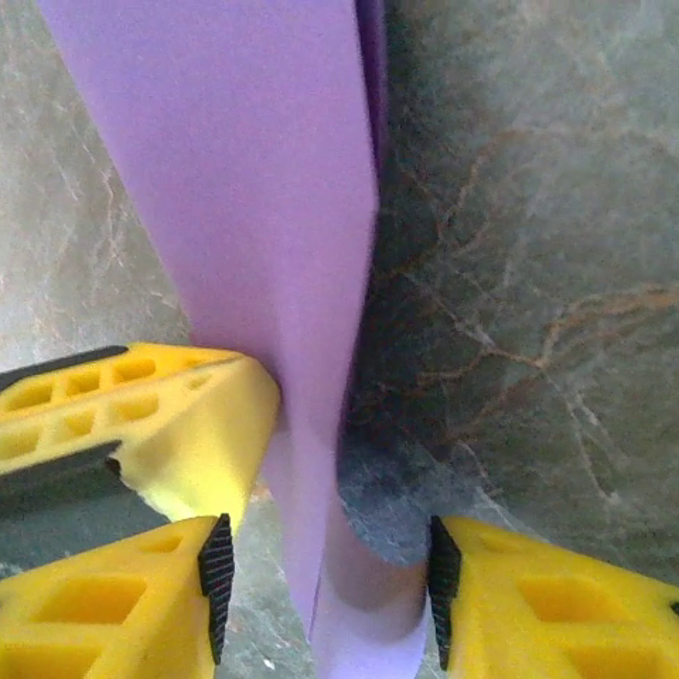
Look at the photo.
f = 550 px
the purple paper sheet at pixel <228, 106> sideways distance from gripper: Left by 20 mm.
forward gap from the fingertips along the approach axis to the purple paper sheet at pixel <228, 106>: 50 mm.
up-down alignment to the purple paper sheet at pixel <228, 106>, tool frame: Up by 65 mm.
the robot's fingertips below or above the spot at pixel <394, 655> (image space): Above.
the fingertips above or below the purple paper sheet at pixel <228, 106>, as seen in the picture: Below.
